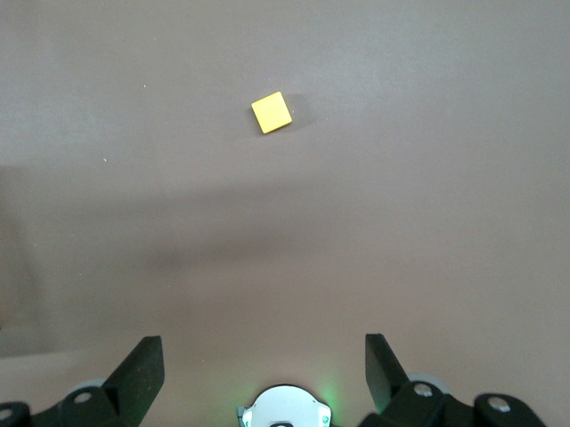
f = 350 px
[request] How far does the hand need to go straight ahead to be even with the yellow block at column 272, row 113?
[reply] 0.408 metres
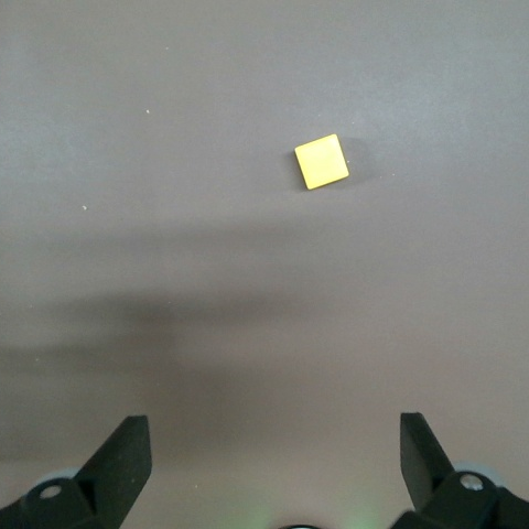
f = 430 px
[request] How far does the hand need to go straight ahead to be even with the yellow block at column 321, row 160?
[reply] 0.345 metres
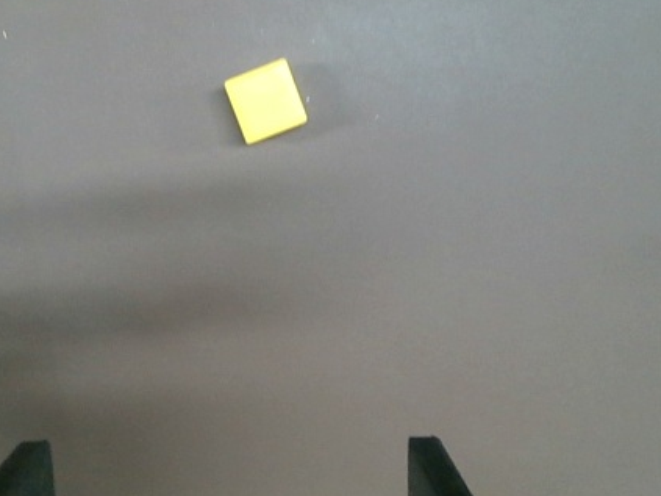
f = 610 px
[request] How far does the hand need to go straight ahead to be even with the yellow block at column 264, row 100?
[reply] 0.313 metres
